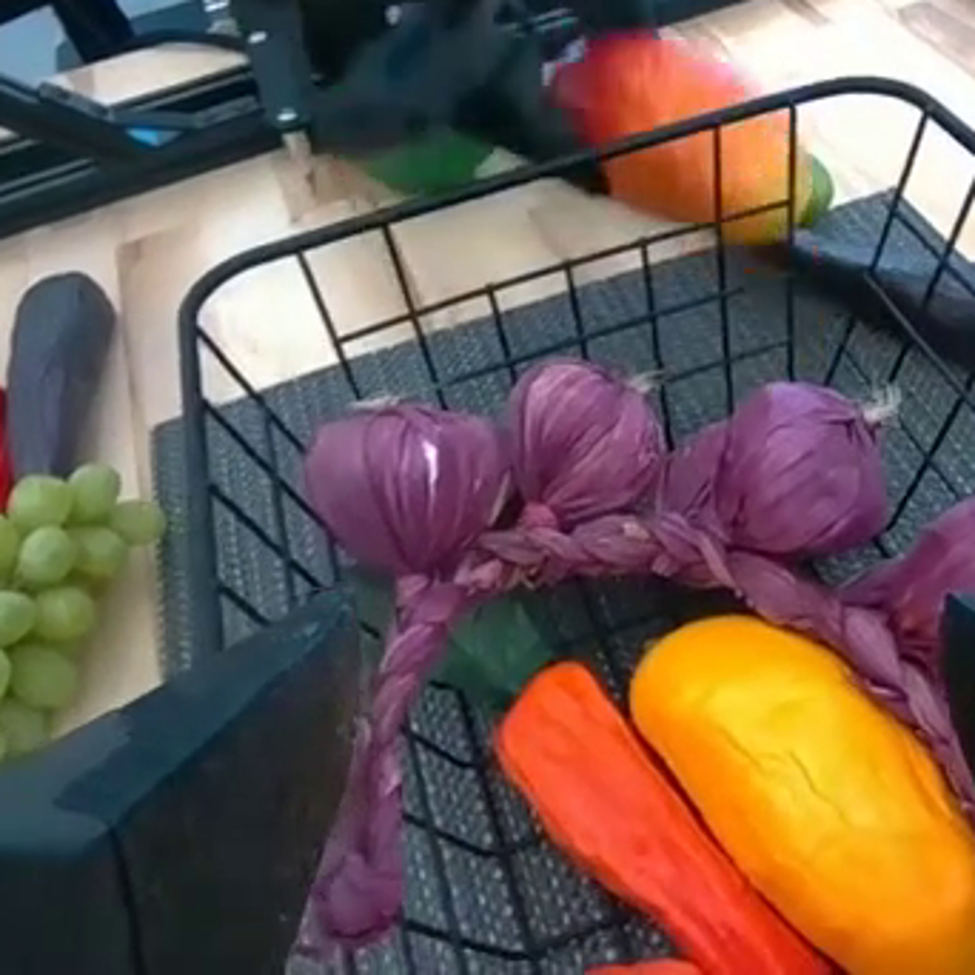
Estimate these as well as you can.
<question>Estimate how far the yellow fruit sits to the left or right of the gripper tips. Round it.</question>
<answer>To line the gripper up with the yellow fruit, it needs to move 4 cm to the right.</answer>
<question>What distance is the carrot from the robot's fingertips? Round it.</question>
<answer>The carrot sits 15 cm from the gripper's fingertips.</answer>
<question>How far is it, along the gripper's heading, from the fingertips to the yellow fruit? Round it.</question>
<answer>Along the tool axis, the yellow fruit sits beyond the tool tip by 8 cm.</answer>
<question>Up or down, in the image from the gripper's camera, to point the fingers at the yellow fruit?</question>
<answer>Seen from the hand camera, aiming at the yellow fruit calls for a shift down.</answer>
